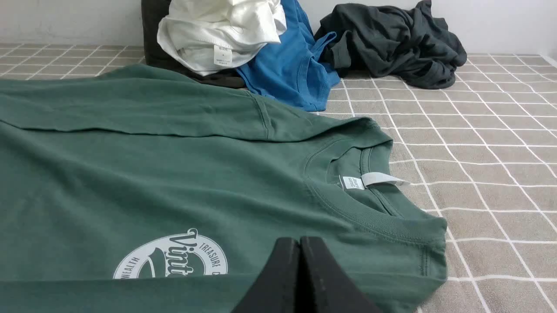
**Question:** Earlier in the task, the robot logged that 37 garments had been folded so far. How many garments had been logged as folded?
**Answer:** 37 garments

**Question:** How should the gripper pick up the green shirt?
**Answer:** Pinch a fabric edge and lift gently.

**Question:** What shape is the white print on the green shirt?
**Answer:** It is round, like a circular badge.

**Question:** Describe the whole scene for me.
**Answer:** A green shirt with a white print lies spread out on a light surface marked with a grid of lines. Behind it are crumpled fabric items in white, blue and black. The dark tips of a gripper show at the bottom of the view.

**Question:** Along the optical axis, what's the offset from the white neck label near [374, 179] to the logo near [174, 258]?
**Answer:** -9.0 cm

